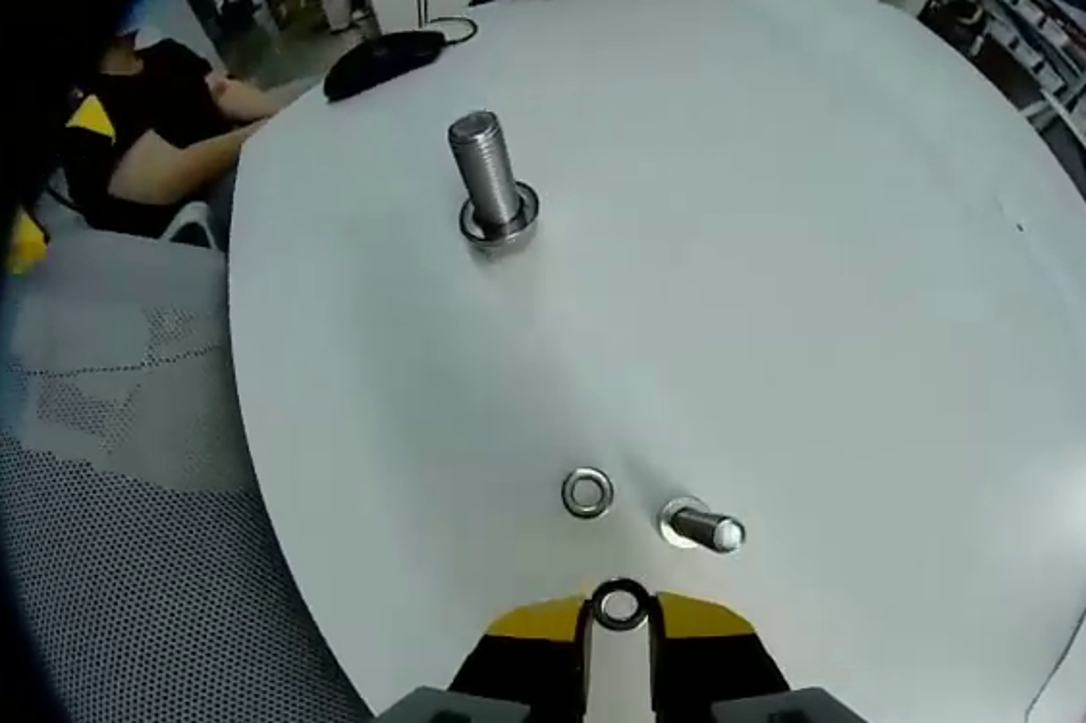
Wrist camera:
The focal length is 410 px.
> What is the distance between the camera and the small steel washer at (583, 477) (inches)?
approx. 6.2 inches
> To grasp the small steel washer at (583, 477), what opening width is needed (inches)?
approx. 0.8 inches
